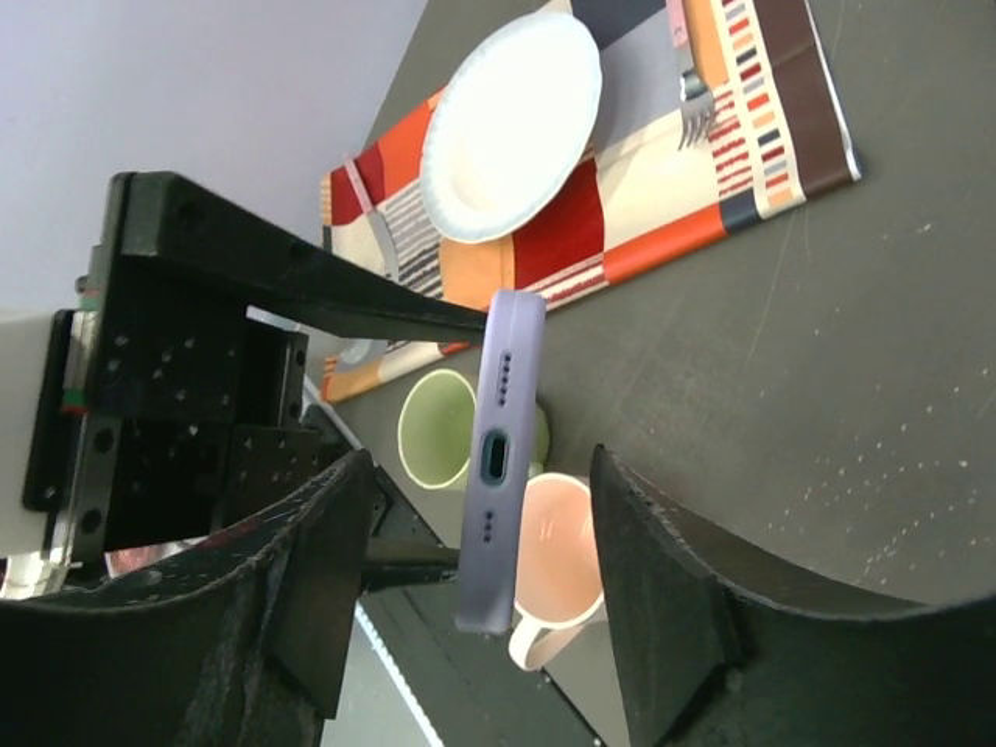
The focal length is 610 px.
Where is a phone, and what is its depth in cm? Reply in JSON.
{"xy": [517, 315], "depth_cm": 12.7}
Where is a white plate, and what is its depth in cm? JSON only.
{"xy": [514, 120], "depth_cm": 55.5}
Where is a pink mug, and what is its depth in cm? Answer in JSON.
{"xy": [557, 582], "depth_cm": 39.6}
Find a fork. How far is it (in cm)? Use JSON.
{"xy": [696, 97], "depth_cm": 44.4}
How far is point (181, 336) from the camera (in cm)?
16.2
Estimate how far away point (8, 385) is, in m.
0.139
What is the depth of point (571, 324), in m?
0.489
